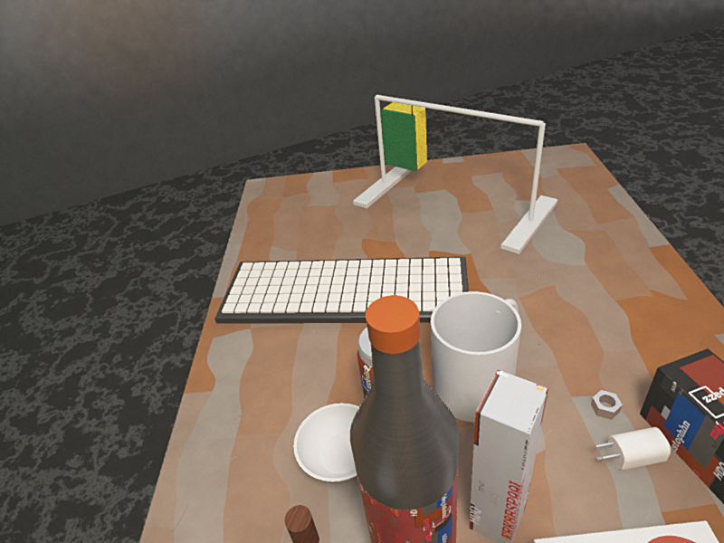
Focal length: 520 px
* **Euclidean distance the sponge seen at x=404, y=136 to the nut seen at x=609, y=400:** 53.4 centimetres
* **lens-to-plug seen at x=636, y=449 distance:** 49.6 centimetres
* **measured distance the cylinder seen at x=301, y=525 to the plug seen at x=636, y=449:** 32.5 centimetres
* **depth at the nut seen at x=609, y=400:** 56.9 centimetres
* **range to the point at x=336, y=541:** 48.9 centimetres
